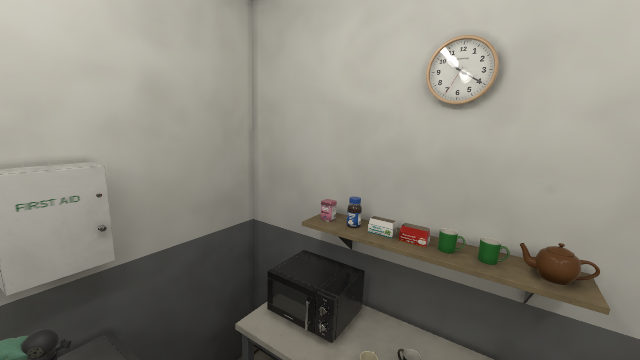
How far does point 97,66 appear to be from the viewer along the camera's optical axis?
1.31 m

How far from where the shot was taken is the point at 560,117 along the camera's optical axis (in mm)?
1161

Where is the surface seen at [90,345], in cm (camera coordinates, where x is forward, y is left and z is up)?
(141.5, 114.7, -82.7)

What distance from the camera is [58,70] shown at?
1.20 meters

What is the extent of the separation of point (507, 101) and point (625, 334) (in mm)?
1060

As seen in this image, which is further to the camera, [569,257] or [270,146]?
[270,146]

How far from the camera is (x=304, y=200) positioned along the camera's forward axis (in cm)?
197.1

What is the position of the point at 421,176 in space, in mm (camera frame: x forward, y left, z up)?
(1505, -539, 19)

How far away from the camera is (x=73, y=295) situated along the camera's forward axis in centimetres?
136.3

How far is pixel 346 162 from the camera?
1.74 metres

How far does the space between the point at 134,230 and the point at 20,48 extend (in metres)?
0.92

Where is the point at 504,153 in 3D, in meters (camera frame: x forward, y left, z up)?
(1.285, -0.838, 0.120)

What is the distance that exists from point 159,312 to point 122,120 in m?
1.16

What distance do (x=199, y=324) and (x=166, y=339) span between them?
0.771ft

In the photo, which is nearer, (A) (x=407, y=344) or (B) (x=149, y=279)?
(A) (x=407, y=344)

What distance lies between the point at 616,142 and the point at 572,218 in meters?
0.33

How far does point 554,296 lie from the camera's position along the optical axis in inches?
40.53

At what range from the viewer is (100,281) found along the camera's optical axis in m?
1.45

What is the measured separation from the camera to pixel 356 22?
1580mm

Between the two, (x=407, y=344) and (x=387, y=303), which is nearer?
(x=407, y=344)

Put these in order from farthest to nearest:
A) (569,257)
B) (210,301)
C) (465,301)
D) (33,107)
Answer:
(210,301) > (465,301) > (33,107) > (569,257)

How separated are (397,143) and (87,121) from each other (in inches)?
59.88

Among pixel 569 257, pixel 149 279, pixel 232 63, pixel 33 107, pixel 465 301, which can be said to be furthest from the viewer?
pixel 232 63
